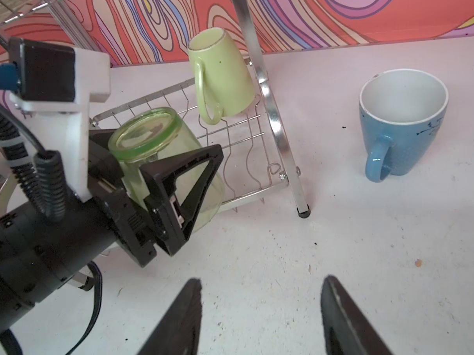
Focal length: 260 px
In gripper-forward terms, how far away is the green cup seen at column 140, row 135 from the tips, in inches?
Roughly 5.1 inches.
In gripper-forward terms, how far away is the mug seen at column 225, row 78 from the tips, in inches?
Roughly 12.0 inches.
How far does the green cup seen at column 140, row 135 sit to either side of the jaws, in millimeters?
Looks like 91 millimeters to the left.
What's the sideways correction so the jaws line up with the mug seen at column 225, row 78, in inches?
Approximately 1.6 inches to the left.
